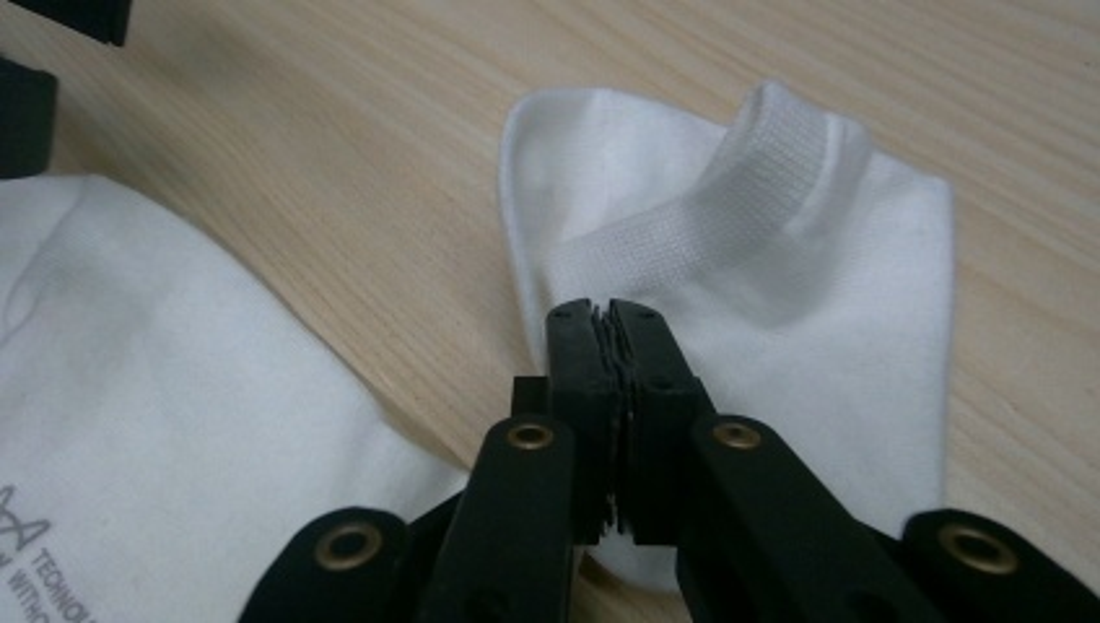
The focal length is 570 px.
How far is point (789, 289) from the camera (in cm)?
9.6
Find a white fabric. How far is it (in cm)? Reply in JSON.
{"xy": [753, 227], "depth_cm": 9.2}
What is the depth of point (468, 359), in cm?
12.0
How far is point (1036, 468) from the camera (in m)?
0.11
